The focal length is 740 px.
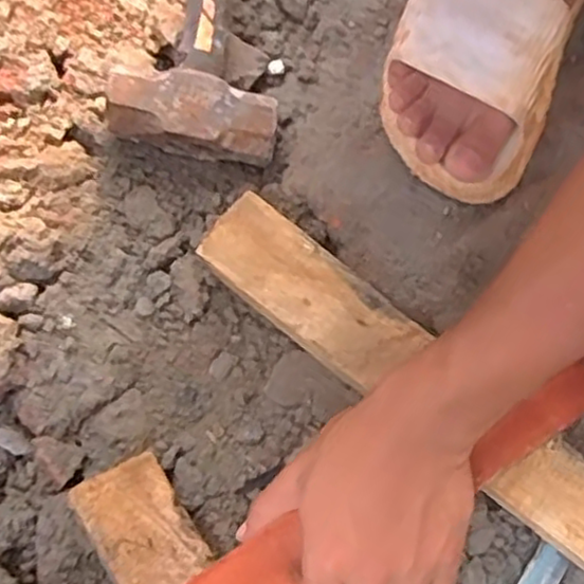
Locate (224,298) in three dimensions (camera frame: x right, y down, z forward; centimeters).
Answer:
(-4.6, 0.6, 53.7)

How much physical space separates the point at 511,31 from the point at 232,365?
0.29 metres

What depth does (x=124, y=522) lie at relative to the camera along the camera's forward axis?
460mm

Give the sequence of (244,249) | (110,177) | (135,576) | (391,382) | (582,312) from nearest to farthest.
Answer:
(582,312) → (391,382) → (135,576) → (244,249) → (110,177)

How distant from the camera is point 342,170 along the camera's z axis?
53.2 centimetres

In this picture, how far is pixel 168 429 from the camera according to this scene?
519 mm

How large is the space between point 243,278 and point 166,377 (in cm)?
9.4

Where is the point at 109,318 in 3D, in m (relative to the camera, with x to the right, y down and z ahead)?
(-0.123, 0.021, 0.530)

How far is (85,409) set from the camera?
513mm

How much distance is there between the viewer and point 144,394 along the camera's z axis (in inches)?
20.55

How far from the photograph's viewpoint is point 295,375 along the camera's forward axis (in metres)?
0.51

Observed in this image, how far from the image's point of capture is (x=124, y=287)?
0.53 meters

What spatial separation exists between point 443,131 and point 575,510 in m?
0.26

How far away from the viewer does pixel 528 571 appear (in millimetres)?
423

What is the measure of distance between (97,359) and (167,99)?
178 mm

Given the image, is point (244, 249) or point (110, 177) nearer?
point (244, 249)

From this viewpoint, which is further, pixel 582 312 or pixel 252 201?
pixel 252 201

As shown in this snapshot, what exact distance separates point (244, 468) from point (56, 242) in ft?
0.65

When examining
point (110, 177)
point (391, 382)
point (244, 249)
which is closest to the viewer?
point (391, 382)

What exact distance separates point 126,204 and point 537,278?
13.01 inches

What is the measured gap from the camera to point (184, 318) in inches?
20.80

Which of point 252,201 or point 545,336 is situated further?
point 252,201

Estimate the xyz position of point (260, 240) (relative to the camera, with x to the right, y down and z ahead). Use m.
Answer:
(-0.019, -0.032, 0.496)
